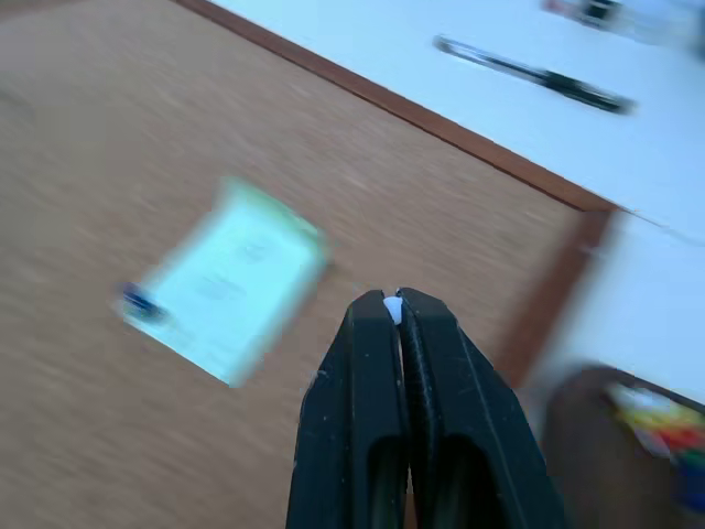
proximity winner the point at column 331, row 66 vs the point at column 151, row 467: The point at column 151, row 467.
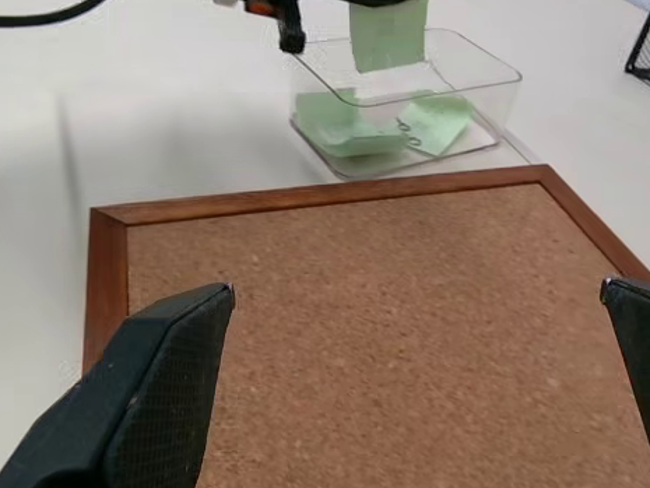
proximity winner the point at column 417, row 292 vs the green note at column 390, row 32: The point at column 417, row 292.
